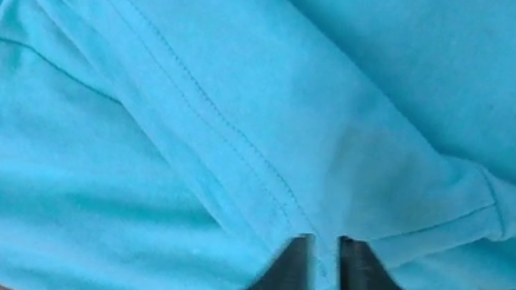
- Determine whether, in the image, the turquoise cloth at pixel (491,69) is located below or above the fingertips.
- above
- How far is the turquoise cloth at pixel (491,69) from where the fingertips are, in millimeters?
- 70 mm
